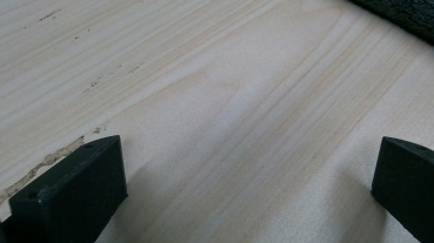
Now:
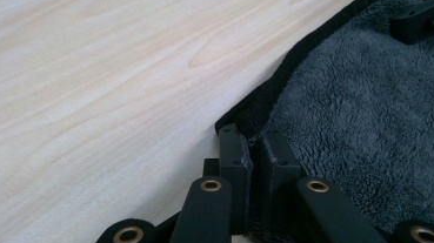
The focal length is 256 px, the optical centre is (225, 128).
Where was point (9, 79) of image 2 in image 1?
out of view
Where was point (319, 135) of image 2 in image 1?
out of view
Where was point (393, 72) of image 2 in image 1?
out of view
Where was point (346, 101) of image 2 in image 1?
out of view
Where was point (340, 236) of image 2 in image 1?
on the gripper
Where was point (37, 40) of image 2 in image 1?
out of view
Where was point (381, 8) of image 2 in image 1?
out of view
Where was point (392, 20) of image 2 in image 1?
out of view
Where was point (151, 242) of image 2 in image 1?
on the gripper
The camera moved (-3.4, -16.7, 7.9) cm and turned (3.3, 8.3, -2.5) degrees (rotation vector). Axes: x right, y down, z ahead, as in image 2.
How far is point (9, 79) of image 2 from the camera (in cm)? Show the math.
Same point in image 1: out of view, so can't triangulate
Depth by eye: about 12.3 cm
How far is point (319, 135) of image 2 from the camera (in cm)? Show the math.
Same point in image 1: out of view, so can't triangulate
Depth by eye: about 10.5 cm
